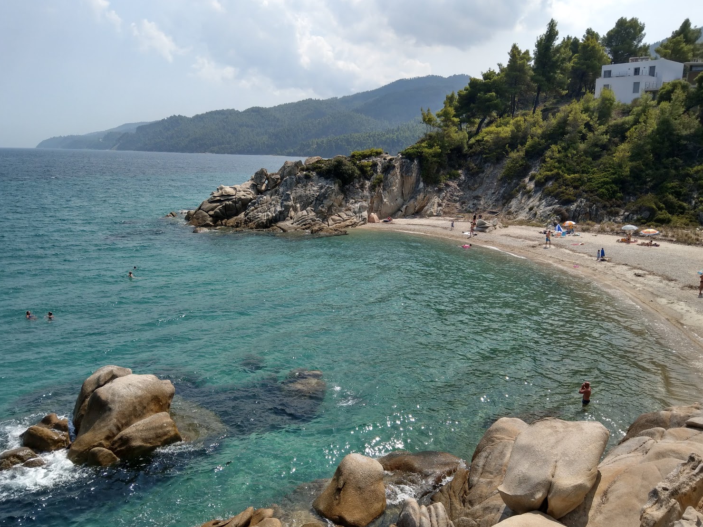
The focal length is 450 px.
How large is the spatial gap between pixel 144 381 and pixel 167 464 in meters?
3.31

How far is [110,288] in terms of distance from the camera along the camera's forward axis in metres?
34.7

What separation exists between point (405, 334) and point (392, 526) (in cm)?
1521

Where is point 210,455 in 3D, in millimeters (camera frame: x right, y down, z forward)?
(-5144, 7028, 16520)

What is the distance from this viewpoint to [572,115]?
64.1 meters

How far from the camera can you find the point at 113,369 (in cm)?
1858

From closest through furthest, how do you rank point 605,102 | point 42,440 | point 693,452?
point 693,452, point 42,440, point 605,102

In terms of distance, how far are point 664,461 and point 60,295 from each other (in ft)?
119

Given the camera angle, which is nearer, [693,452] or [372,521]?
[693,452]

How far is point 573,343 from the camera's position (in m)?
25.9

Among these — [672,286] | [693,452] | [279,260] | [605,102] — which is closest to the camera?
[693,452]

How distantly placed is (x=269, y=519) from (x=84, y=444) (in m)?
8.05

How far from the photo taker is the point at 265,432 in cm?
1794

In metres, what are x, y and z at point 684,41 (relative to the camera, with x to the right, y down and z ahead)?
(58.42, -39.03, 79.78)

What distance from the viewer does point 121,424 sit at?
16.4 m

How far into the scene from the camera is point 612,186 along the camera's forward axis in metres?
55.6

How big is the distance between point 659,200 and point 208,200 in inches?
2286

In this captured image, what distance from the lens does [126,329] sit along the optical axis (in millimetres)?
27384

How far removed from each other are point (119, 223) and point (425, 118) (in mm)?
48416

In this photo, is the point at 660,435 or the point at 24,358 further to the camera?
the point at 24,358

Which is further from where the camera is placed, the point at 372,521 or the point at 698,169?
the point at 698,169

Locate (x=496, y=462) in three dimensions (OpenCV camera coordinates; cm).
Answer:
(434, 594, 1343)

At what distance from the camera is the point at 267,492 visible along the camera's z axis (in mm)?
14747
